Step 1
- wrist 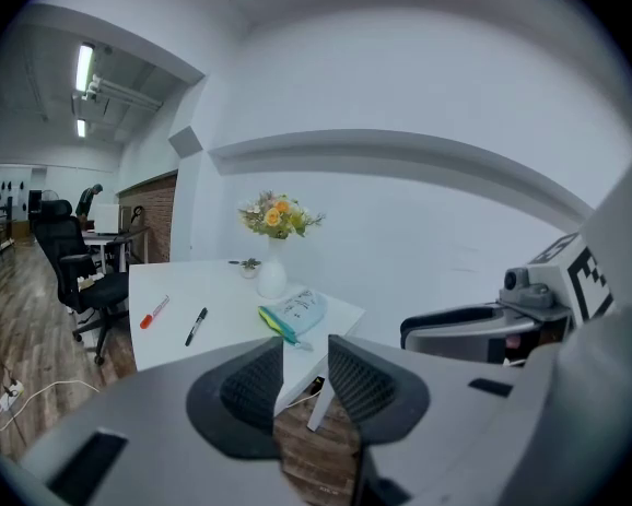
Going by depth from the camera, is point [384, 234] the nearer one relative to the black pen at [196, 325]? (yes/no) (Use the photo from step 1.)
No.

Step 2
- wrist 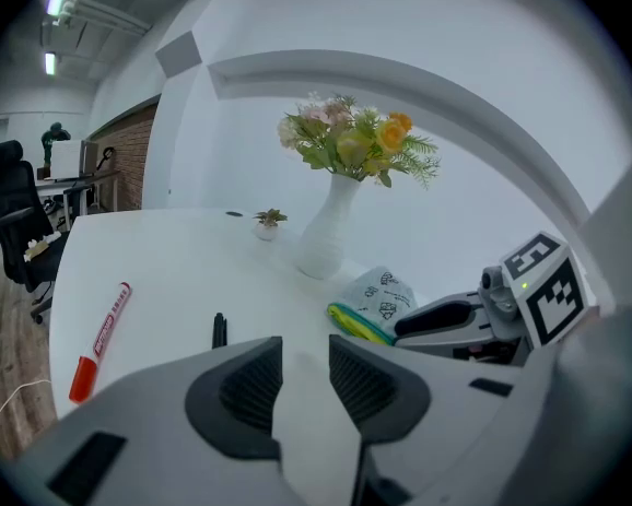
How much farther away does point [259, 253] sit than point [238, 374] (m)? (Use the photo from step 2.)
0.297 m.

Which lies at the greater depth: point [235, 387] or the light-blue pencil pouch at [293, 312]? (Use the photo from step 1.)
The light-blue pencil pouch at [293, 312].

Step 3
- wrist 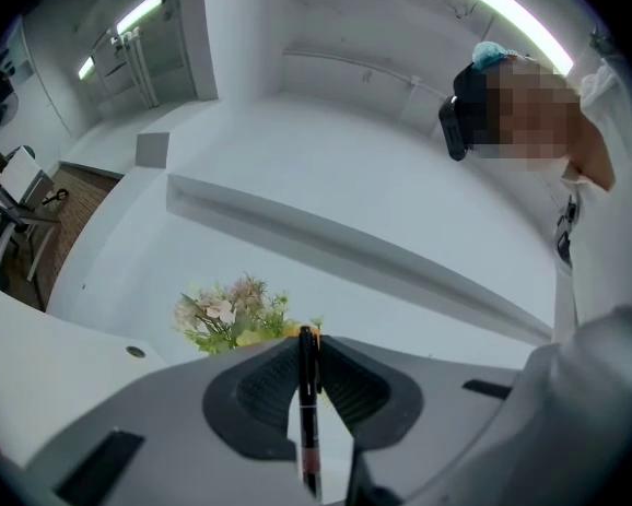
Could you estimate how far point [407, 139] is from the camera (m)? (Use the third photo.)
1.074 m.

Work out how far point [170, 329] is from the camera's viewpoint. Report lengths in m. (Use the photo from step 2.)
0.124 m.

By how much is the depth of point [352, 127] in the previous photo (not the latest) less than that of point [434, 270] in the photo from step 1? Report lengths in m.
0.403 m.

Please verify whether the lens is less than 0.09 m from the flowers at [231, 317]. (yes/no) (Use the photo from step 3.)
No.

